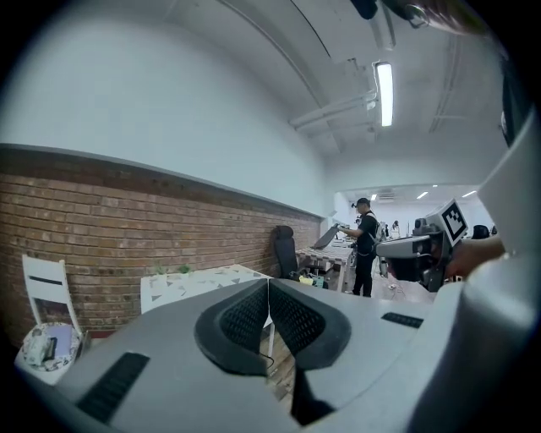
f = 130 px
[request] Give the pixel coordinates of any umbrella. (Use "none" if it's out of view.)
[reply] none
